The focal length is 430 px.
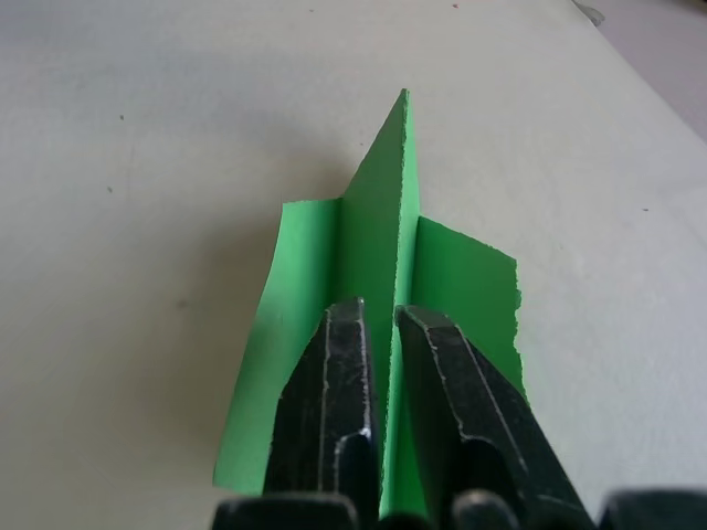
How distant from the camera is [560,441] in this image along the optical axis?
0.13 meters

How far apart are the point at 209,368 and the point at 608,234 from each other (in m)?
0.16

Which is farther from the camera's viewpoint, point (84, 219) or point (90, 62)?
point (90, 62)

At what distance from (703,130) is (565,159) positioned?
0.325ft

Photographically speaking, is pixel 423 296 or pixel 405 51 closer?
pixel 423 296

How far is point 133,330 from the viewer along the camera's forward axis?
128mm

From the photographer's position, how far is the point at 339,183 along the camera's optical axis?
171 millimetres

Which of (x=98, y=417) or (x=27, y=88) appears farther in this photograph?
(x=27, y=88)

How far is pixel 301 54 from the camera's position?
0.21m

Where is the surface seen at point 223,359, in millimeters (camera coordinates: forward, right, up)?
(126, -38, -29)

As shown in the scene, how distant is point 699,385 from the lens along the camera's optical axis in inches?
5.56

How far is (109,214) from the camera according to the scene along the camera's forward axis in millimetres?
148

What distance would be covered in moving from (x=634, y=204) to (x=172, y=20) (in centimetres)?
23.2

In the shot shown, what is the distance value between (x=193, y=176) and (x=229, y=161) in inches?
0.58

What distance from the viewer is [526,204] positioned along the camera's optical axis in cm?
17.4

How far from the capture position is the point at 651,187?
0.637ft

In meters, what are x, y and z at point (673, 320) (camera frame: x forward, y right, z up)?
(0.155, 0.116, -0.021)

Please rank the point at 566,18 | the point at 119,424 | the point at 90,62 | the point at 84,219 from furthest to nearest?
the point at 566,18, the point at 90,62, the point at 84,219, the point at 119,424

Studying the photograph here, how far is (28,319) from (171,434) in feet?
0.18

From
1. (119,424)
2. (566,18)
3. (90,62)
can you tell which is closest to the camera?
(119,424)

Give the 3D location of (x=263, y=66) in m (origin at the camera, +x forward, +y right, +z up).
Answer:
(0.200, -0.042, 0.091)

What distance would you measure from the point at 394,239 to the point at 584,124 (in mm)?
153

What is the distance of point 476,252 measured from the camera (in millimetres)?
132
